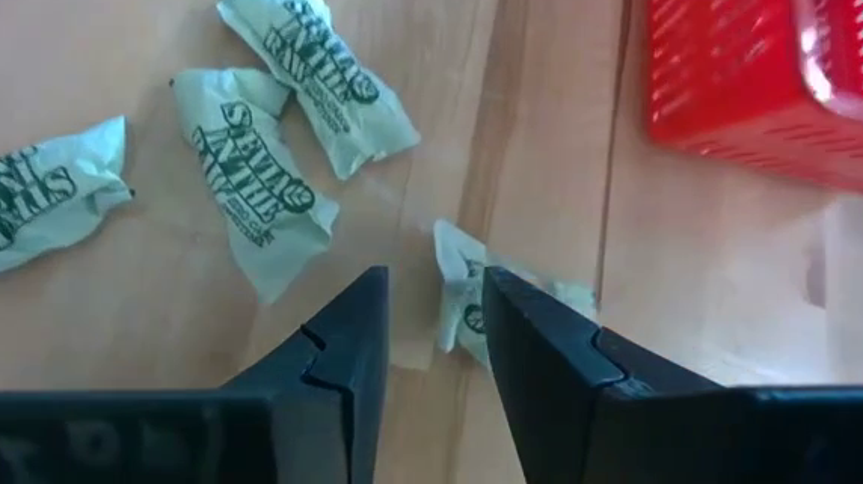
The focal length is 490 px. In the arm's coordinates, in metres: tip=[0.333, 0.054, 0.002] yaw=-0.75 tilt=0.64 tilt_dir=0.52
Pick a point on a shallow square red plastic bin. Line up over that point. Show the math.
Shallow square red plastic bin: at (767, 68)
Spot straight below the gripper: (429, 297)
Gap right in the image ≈ 0.066 m
Gap up in the image ≈ 0.048 m
Image right, in the arm's axes = (cos(yaw), sin(yaw)) = (cos(-0.75), sin(-0.75)) = (0.732, -0.682)
Image up, in the arm's axes = (-sin(yaw), cos(yaw)) = (0.682, 0.732)
Move = gap right × image right + gap up × image up = 0.066 × (0.732, -0.682) + 0.048 × (0.682, 0.732) = (0.081, -0.010) m
Target = tip + move = (0.333, 0.054) + (0.081, -0.010) = (0.414, 0.044) m
Distance to move = √(0.081² + (-0.010)²) = 0.082 m
Lined up before the move (within 0.02 m)? 0.082 ≥ 0.02, so no
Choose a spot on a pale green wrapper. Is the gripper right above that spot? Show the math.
Pale green wrapper: at (49, 187)
Spot straight below the gripper: (429, 297)
Gap right in the image ≈ -0.083 m
Gap up in the image ≈ 0.018 m
Image right, in the arm's axes = (cos(yaw), sin(yaw)) = (cos(-0.75), sin(-0.75)) = (0.732, -0.682)
Image up, in the arm's axes = (-sin(yaw), cos(yaw)) = (0.682, 0.732)
Move = gap right × image right + gap up × image up = -0.083 × (0.732, -0.682) + 0.018 × (0.682, 0.732) = (-0.048, 0.070) m
Target = tip + move = (0.333, 0.054) + (-0.048, 0.070) = (0.285, 0.124) m
Distance to move = √((-0.048)² + 0.070²) = 0.085 m
Lined up (within 0.02 m)? 0.085 ≥ 0.02, so no
